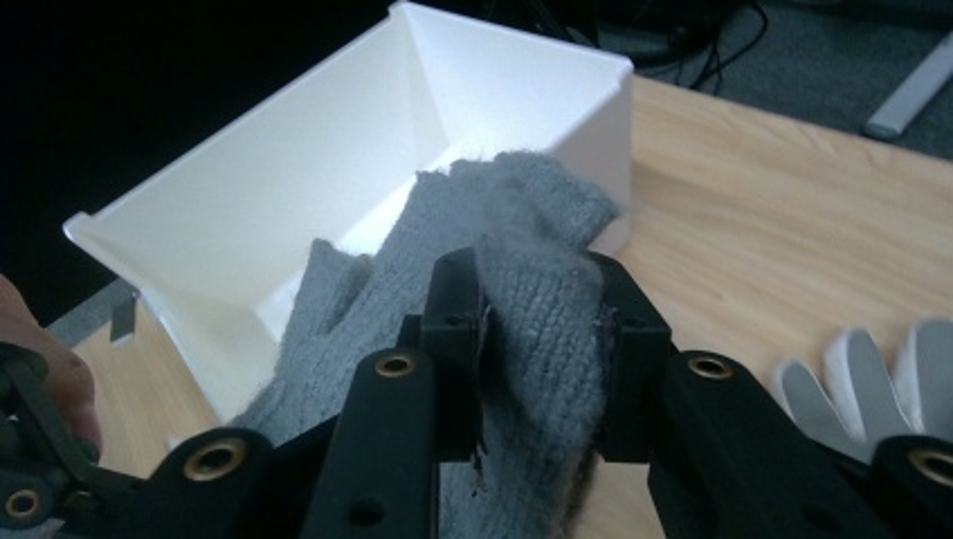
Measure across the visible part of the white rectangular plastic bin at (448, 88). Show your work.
Physical span ≈ 33.0 cm
Edge pixels: (146, 300), (605, 54)
Apparent span = √((605 − 146)² + (300 − 54)²) = 521 px
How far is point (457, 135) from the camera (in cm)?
45.8
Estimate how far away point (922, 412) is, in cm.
23.7
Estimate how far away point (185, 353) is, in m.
0.30
